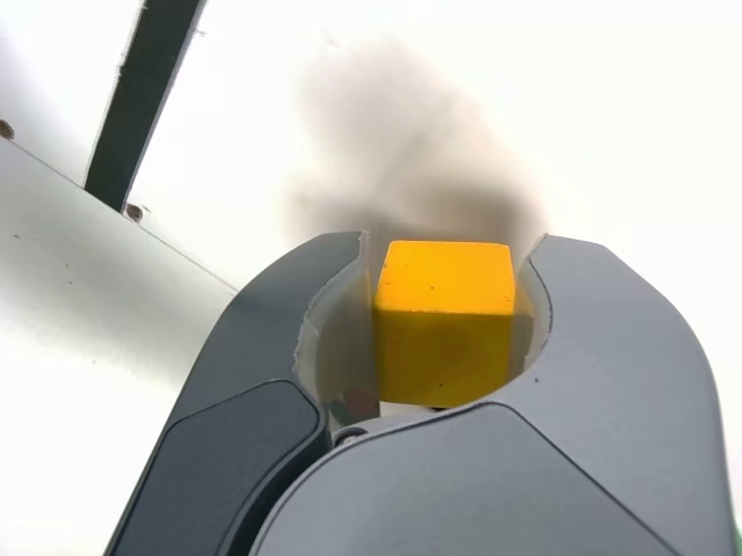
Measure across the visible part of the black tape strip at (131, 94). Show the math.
Actual size ≈ 2.0 cm
Endpoints: (115, 89), (162, 106)
Size in pixels = √((162 − 115)² + (106 − 89)²) = 50 px
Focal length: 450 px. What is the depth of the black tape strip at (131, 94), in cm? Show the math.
Depth = focal length × actual size / size in pixels = 450 × 2.0 / 50 = 18.0 cm
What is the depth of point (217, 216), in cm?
20.6
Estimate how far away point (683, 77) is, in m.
0.150
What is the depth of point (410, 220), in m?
0.192
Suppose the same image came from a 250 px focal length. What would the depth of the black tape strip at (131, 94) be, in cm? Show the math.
Depth = focal length × actual size / size in pixels = 250 × 2.0 / 50 = 10.0 cm
